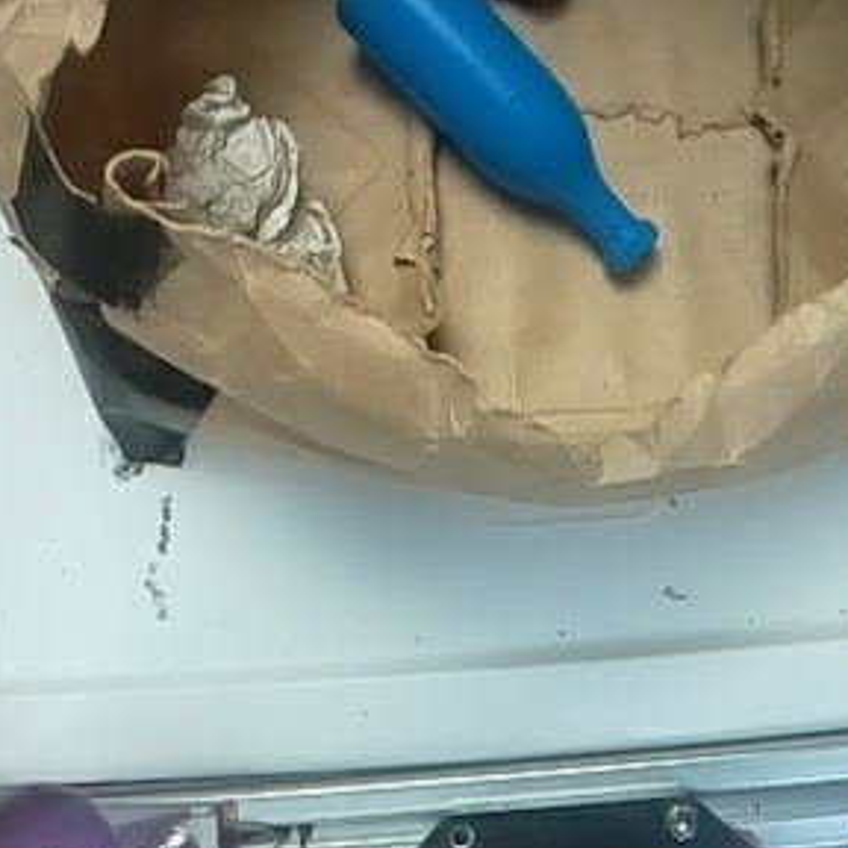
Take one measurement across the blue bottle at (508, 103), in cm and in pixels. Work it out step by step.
True size ≈ 3.2 cm
Edges: (460, 150), (546, 69)
Size in the image = sqrt((546 - 460)^2 + (150 - 69)^2) = 118 px
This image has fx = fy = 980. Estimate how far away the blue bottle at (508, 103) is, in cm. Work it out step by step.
Depth = focal length * true size / size in the image = 980 * 3.2 / 118 = 26.6 cm
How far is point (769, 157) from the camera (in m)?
0.284
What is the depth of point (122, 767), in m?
0.275
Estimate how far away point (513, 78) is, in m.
0.260
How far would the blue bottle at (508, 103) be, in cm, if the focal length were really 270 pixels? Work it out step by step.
Depth = focal length * true size / size in the image = 270 * 3.2 / 118 = 7.3 cm
